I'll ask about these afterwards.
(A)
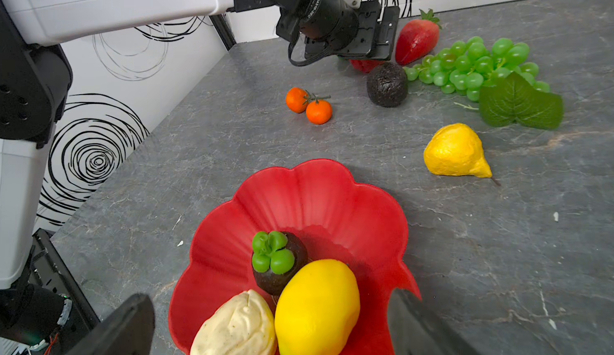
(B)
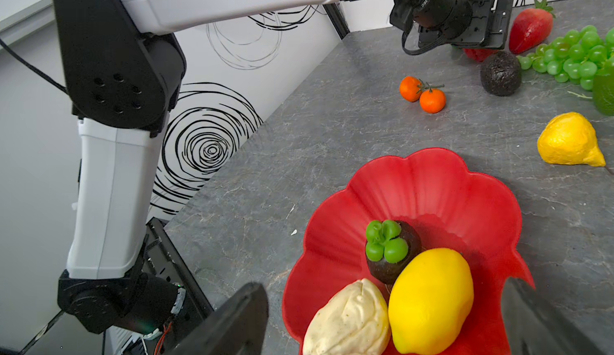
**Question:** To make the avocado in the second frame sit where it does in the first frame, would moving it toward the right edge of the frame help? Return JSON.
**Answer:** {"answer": "no"}

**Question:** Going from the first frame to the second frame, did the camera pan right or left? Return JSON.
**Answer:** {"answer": "left"}

